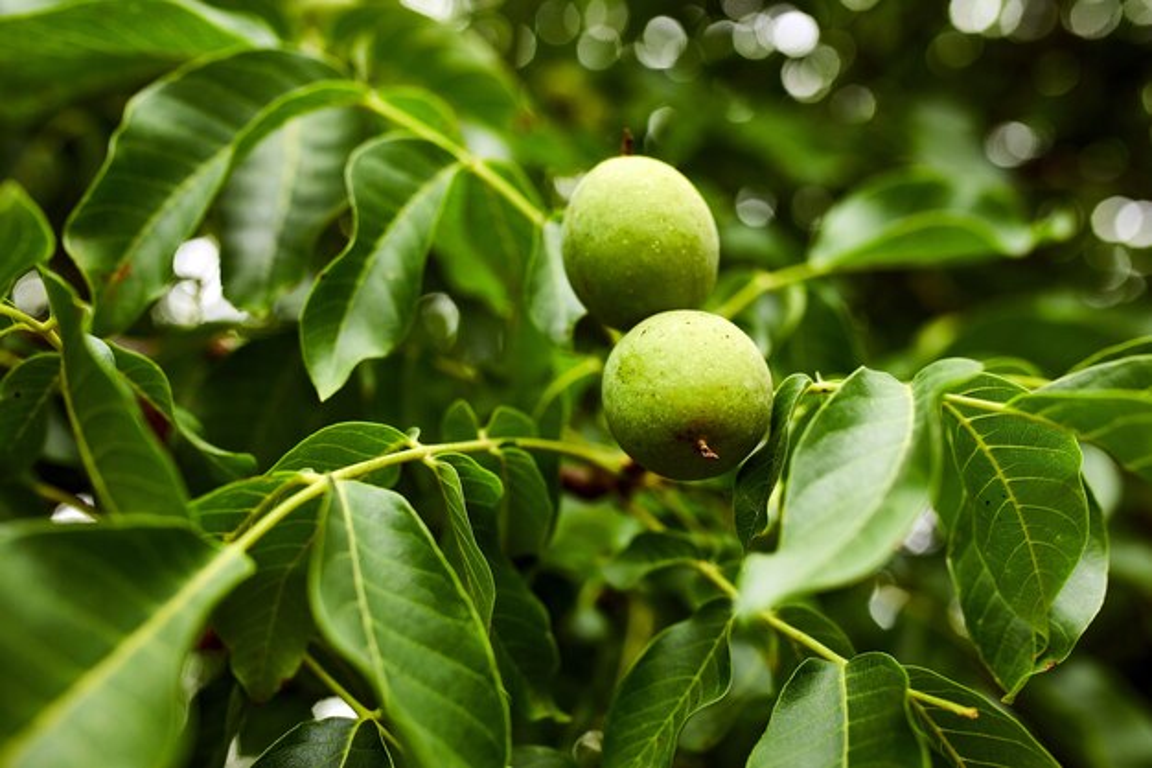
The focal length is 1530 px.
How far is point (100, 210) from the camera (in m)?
0.447
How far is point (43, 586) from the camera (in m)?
0.297
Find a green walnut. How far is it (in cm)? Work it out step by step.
Position in the image: (639, 242)
Edges: (621, 157), (654, 314)
Apparent size = √((654 - 621)² + (314 - 157)²) = 160 px
True size ≈ 4.3 cm
Distance = focal length · true size / apparent size = 1530 · 4.3 / 160 = 41.1 cm
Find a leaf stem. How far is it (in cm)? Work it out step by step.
Position in the image: (416, 455)
Edges: (232, 544), (626, 459)
Apparent size = √((626 - 232)² + (544 - 459)²) = 403 px
True size ≈ 9.5 cm
Distance = focal length · true size / apparent size = 1530 · 9.5 / 403 = 36.1 cm
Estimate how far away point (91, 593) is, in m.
0.302
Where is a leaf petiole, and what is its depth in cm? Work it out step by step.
Position in the image: (819, 645)
Edges: (694, 564), (974, 719)
Apparent size = √((974 - 694)² + (719 - 564)²) = 320 px
True size ≈ 8.7 cm
Distance = focal length · true size / apparent size = 1530 · 8.7 / 320 = 41.6 cm
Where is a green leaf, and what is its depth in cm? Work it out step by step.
Position in the image: (1011, 525)
Edges: (1007, 382), (1018, 687)
Apparent size = √((1018 - 1007)² + (687 - 382)²) = 305 px
True size ≈ 7.4 cm
Distance = focal length · true size / apparent size = 1530 · 7.4 / 305 = 37.1 cm
